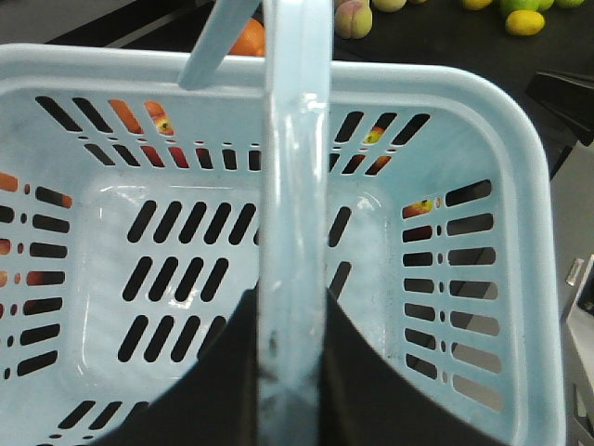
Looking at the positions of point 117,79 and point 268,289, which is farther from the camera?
point 117,79

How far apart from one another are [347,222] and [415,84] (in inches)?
5.68

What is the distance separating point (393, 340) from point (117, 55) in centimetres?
24.8

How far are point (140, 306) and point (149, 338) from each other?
0.075 feet

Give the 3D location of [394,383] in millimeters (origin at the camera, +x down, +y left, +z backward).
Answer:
(29, -18, -75)

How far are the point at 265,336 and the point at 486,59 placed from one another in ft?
3.071

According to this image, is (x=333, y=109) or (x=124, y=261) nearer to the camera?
(x=333, y=109)

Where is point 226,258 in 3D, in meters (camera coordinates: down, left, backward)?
(0.039, 0.039, -0.330)

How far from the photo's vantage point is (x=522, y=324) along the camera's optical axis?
0.206 meters

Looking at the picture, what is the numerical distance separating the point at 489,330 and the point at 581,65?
39.19 inches

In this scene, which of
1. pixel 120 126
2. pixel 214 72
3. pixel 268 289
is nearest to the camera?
pixel 268 289

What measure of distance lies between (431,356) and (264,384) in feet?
0.756

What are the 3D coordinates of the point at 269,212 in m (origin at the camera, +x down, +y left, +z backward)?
(0.001, 0.002, -0.090)

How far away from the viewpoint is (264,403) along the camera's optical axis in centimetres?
6.9

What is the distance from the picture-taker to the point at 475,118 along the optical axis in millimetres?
218

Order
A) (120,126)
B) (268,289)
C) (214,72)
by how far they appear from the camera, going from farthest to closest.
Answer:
(120,126)
(214,72)
(268,289)

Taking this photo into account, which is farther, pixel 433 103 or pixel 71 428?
pixel 71 428

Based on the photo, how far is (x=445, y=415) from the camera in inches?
2.61

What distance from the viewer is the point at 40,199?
291 mm

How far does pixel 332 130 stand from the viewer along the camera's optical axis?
0.252 m

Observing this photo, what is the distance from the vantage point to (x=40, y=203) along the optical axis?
285 millimetres

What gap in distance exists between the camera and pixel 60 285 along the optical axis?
1.004 ft

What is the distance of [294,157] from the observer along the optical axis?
91 millimetres
